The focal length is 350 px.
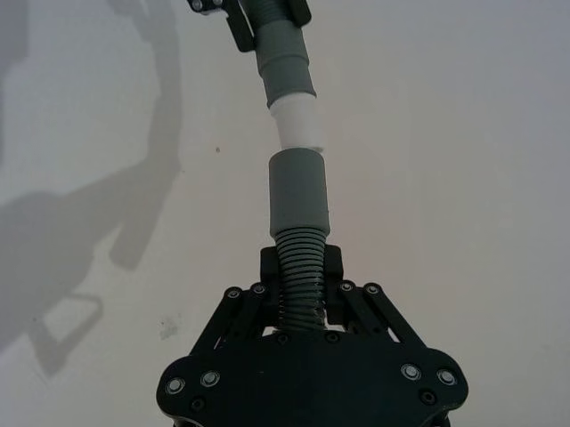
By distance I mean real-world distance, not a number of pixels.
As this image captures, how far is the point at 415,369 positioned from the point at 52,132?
0.825ft

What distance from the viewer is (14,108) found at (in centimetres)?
21.3

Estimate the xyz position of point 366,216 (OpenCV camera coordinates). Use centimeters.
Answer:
(10.7, 0.5, 47.0)

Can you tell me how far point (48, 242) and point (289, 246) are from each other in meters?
0.17

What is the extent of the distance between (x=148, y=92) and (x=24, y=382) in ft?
0.72

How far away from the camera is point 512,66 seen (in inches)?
15.26

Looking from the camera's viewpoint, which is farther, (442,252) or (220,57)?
(442,252)

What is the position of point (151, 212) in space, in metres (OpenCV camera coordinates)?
(-0.110, -0.001, 0.285)

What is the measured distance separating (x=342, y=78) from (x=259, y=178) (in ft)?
0.59

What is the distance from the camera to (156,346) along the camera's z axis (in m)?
0.29

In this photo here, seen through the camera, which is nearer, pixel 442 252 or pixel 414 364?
pixel 414 364

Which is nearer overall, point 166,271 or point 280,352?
point 280,352

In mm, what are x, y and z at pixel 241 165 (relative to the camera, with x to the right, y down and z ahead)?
(-47, -49, 365)

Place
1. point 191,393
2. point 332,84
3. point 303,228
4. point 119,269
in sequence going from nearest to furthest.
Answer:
point 191,393, point 303,228, point 119,269, point 332,84

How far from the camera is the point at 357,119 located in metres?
0.46

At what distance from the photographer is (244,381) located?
10.1 cm

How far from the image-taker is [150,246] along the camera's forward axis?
0.28 metres

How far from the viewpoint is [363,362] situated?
4.16 inches

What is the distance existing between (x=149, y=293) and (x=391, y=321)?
21.5 cm

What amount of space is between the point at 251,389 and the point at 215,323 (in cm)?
4.4

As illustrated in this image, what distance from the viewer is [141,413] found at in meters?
0.28

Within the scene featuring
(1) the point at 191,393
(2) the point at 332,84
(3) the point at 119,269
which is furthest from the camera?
(2) the point at 332,84

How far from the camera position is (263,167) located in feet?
1.28
